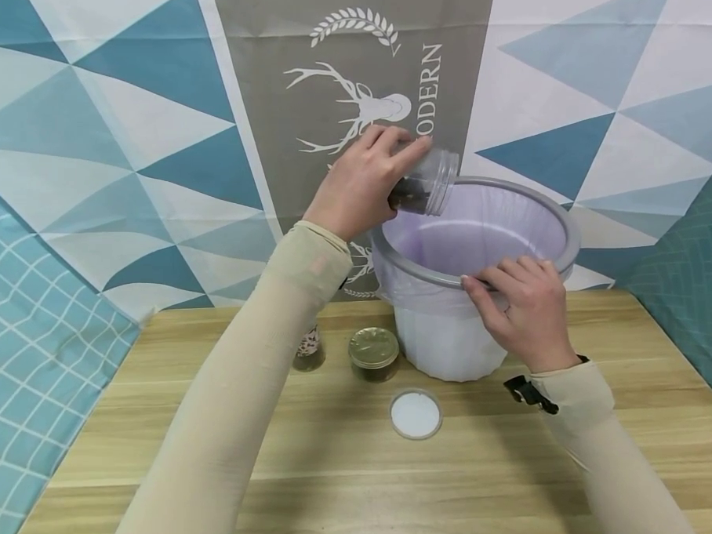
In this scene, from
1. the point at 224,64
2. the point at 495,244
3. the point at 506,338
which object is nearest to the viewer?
the point at 506,338

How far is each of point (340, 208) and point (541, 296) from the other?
0.21 meters

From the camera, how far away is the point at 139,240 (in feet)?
2.05

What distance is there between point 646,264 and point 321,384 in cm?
65.2

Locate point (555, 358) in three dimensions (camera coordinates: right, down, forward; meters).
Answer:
(0.193, 0.099, 0.346)

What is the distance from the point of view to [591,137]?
503 mm

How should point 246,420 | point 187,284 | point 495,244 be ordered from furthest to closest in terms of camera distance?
point 187,284
point 495,244
point 246,420

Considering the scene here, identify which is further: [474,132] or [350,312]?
[350,312]

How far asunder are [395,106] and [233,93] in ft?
0.65

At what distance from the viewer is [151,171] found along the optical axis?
1.755 feet

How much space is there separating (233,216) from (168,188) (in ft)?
0.32

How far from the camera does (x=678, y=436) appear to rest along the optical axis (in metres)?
0.51

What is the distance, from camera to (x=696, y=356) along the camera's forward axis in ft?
1.91

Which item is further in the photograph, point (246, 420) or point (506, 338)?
point (506, 338)

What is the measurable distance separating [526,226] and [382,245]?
238 mm

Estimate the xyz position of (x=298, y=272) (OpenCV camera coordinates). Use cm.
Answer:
(-4.9, 0.5, 31.8)

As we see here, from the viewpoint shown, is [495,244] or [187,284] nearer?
[495,244]

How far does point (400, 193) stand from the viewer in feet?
1.27

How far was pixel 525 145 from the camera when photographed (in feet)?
1.72

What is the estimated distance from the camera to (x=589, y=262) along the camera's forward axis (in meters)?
0.74

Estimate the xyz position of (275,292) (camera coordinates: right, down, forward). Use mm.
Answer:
(-69, 24, 316)

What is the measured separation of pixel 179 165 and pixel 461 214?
43.6 cm

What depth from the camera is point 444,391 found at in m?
0.59
